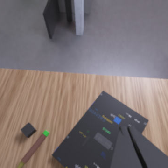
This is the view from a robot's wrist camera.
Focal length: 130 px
the marker at (33, 149) depth estimate: 356 mm
the block at (28, 130) depth value: 377 mm
Euclidean distance the book at (97, 134) to the marker at (33, 149): 175 mm
direct distance the block at (28, 130)–the surface at (158, 91): 432 mm
lens-to-surface at (106, 50) distance: 1616 mm
nearer the camera, the book at (97, 134) or the surface at (40, 72): The book at (97, 134)
